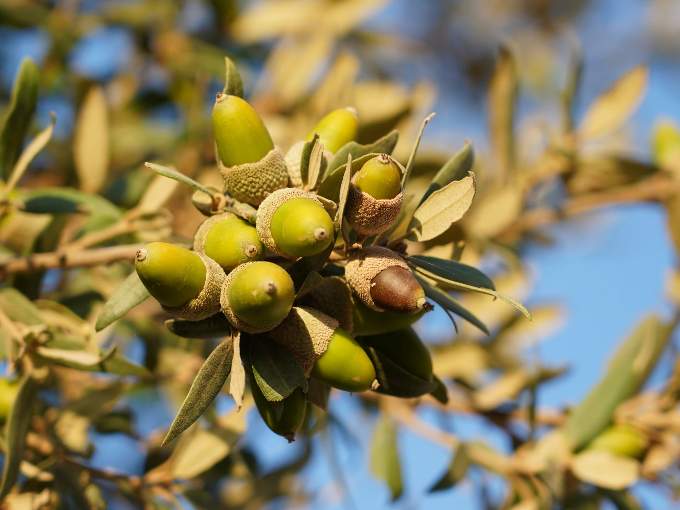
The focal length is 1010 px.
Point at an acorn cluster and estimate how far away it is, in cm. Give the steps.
Pixel: (295, 252)
Endpoints: (214, 106), (388, 393)
Size in pixels = √((388 - 214)² + (393 - 106)²) = 336 px
Physical size ≈ 8.6 cm
Distance = focal length · physical size / size in pixels = 1010 · 8.6 / 336 = 25.9 cm
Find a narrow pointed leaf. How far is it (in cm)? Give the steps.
Pixel: (203, 389)
Endpoints: (165, 444), (231, 338)
Size in pixels = √((231 - 165)² + (444 - 338)²) = 125 px
Physical size ≈ 3.1 cm
Distance = focal length · physical size / size in pixels = 1010 · 3.1 / 125 = 25.0 cm
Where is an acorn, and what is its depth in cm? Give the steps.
Pixel: (246, 151)
Endpoints: (222, 92), (264, 198)
Size in pixels = √((264 - 222)² + (198 - 92)²) = 114 px
Physical size ≈ 3.1 cm
Distance = focal length · physical size / size in pixels = 1010 · 3.1 / 114 = 27.5 cm
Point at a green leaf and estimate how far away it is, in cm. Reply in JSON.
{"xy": [16, 437], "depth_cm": 30.3}
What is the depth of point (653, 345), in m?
0.41
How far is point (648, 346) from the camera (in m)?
0.41
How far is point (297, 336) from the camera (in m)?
0.26
